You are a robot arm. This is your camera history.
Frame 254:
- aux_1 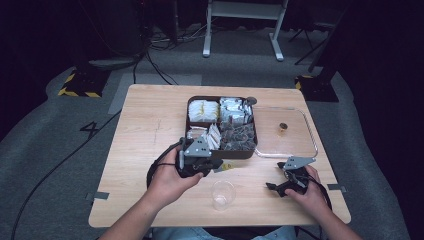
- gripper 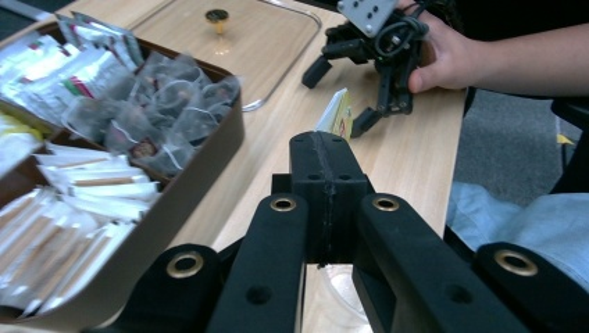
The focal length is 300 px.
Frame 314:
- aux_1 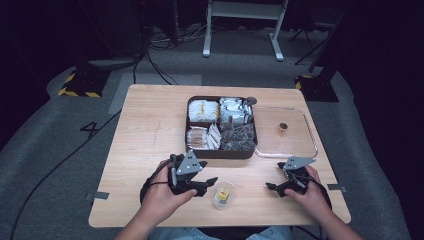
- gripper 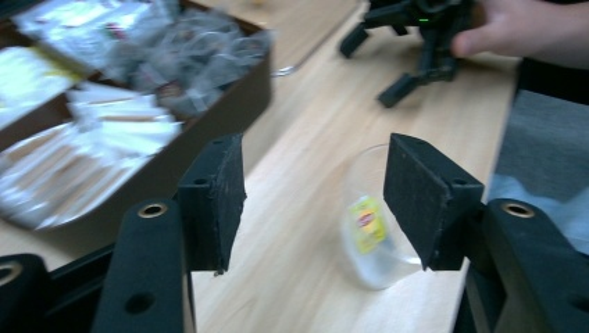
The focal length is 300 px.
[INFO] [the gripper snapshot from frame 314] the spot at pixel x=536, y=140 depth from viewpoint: 1127 mm
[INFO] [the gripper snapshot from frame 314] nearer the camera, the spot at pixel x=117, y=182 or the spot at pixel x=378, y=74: the spot at pixel x=117, y=182
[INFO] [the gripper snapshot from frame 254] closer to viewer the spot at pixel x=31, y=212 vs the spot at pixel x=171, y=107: the spot at pixel x=31, y=212
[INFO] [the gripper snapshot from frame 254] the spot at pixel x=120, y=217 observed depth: 224 mm
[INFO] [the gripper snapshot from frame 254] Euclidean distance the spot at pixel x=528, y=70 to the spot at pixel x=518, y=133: 1113 mm
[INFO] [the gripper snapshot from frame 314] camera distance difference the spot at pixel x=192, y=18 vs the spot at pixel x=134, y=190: 105 mm
